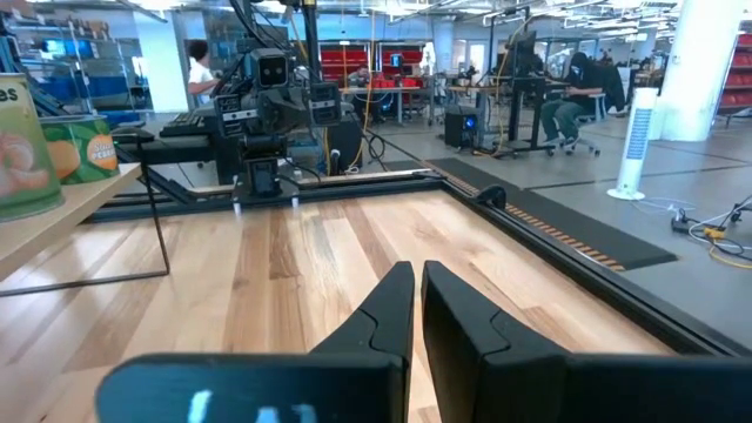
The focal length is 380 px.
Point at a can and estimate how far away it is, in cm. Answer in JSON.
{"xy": [76, 134], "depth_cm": 35.4}
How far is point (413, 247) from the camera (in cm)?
56.3
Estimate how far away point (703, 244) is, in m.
2.614
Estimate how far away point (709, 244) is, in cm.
261.2
